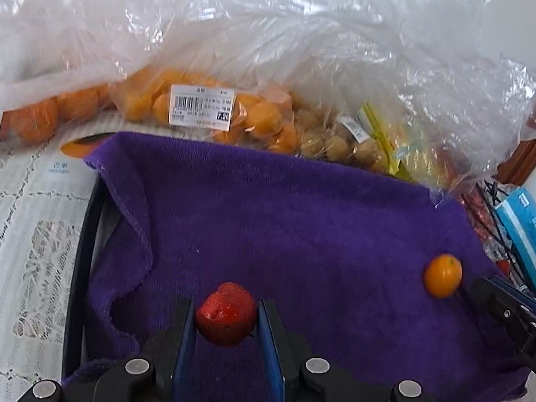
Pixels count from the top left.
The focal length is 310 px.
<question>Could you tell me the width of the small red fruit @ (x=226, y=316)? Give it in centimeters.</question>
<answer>2.3 centimeters</answer>
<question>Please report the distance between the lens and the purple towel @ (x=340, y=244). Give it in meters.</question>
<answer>0.220 meters</answer>
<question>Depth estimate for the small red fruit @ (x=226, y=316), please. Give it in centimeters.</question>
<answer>10.6 centimeters</answer>
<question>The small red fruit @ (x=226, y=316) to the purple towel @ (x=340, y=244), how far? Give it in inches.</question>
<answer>5.7 inches</answer>
